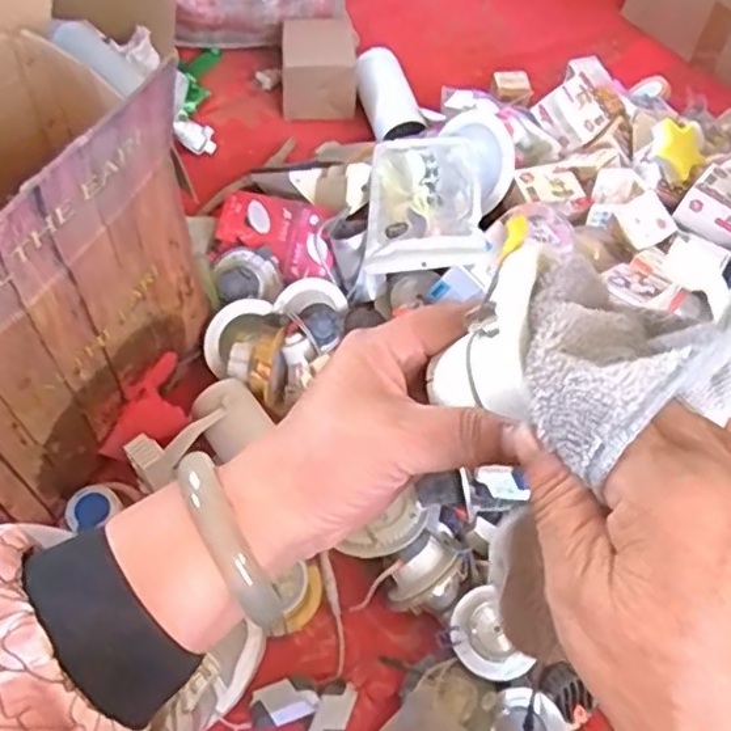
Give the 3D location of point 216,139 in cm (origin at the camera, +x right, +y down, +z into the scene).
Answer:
(-22.1, -33.6, 111.7)

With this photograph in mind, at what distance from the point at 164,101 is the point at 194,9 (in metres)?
0.63

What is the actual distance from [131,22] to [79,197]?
632 mm

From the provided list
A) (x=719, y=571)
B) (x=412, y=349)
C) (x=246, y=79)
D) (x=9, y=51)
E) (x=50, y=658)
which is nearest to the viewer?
(x=719, y=571)

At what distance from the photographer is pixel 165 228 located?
709 millimetres

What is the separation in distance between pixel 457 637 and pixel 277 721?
0.632 ft

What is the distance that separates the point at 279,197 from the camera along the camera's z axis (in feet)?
3.26

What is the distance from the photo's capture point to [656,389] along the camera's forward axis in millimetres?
218

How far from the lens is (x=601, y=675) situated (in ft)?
0.68

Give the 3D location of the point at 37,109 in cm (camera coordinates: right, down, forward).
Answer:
(-33.1, -25.9, 75.9)

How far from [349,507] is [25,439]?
19.91 inches

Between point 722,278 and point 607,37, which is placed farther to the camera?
point 607,37

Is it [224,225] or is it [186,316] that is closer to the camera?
[186,316]

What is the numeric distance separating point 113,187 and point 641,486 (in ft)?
1.62

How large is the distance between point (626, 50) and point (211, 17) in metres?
0.72

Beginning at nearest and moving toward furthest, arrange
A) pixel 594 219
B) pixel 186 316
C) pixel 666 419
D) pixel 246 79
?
pixel 666 419 < pixel 186 316 < pixel 594 219 < pixel 246 79

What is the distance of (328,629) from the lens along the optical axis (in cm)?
79.2

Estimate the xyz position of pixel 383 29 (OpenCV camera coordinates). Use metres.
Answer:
(0.031, -0.583, 1.304)

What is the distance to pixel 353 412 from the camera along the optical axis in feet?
0.91

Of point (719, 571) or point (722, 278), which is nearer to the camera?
point (719, 571)

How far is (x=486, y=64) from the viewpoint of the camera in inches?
50.05

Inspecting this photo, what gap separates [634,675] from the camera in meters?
0.20

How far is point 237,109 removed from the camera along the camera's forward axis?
3.867ft
